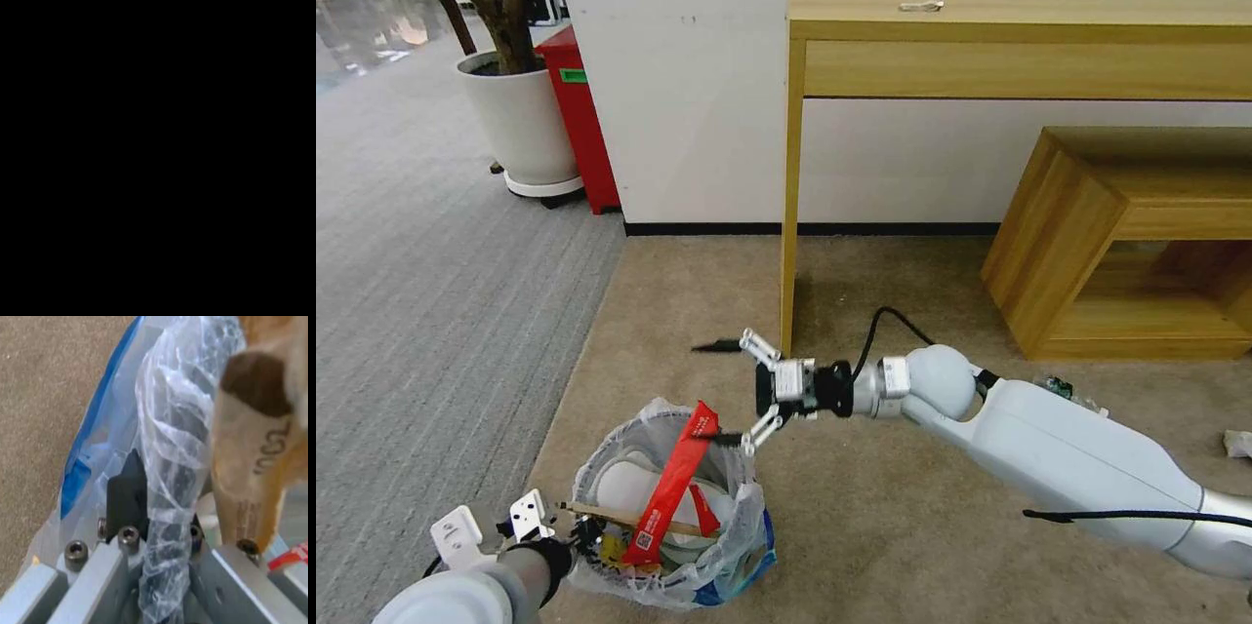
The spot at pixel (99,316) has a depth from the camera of 42 centimetres.
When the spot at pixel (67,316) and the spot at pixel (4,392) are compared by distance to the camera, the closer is the spot at pixel (4,392).
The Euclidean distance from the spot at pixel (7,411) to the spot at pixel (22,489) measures 8 centimetres.
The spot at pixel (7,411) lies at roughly 33 centimetres from the camera.
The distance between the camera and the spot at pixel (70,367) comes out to 39 centimetres.
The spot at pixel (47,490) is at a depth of 36 centimetres.
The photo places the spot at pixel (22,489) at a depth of 34 centimetres.
